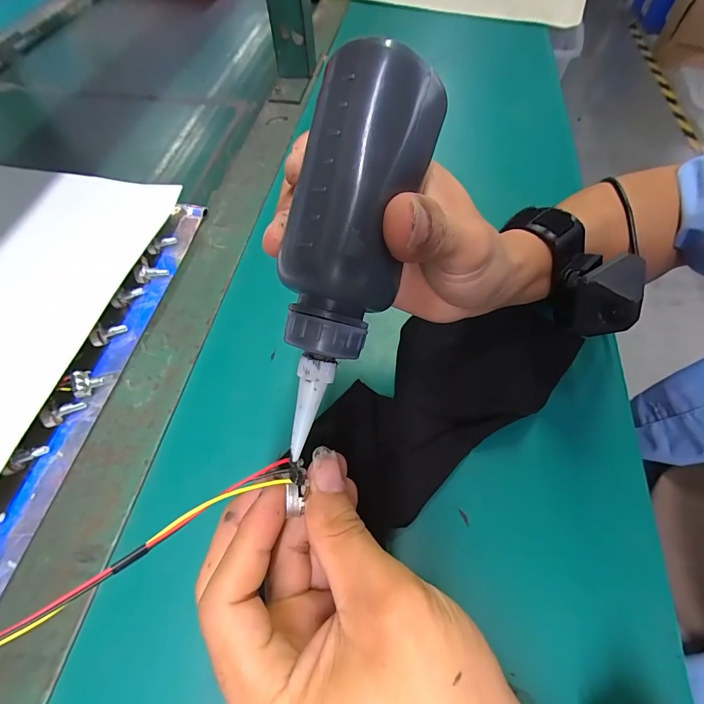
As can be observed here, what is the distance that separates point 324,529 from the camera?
0.441 feet

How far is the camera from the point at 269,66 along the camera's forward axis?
502mm

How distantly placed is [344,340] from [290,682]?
4.04 inches

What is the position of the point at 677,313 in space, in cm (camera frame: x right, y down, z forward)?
(40.9, -4.8, 46.6)

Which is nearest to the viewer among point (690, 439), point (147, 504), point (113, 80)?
point (147, 504)

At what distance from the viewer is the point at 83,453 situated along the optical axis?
246mm

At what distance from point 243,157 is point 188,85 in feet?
1.863

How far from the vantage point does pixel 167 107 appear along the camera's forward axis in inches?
18.79

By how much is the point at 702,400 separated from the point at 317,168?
0.942 feet

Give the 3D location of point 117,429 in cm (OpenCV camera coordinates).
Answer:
(-15.5, 5.1, 25.3)

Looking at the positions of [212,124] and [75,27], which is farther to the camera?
[75,27]

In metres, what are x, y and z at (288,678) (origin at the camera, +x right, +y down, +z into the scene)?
(-0.018, 0.095, 0.112)

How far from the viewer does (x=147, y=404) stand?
261 mm

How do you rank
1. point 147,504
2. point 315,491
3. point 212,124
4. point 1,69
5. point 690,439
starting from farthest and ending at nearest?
point 1,69 → point 212,124 → point 690,439 → point 147,504 → point 315,491

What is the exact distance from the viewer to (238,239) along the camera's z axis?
339 millimetres

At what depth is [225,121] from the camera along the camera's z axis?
1.493ft

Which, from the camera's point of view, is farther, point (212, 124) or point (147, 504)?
point (212, 124)

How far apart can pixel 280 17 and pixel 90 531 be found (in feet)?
1.721

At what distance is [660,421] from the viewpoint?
29.9cm

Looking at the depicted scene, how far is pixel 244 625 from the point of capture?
11.6 cm

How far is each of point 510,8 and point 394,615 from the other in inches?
34.03

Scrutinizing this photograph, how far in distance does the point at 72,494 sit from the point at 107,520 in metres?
0.030

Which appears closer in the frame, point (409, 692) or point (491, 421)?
point (409, 692)
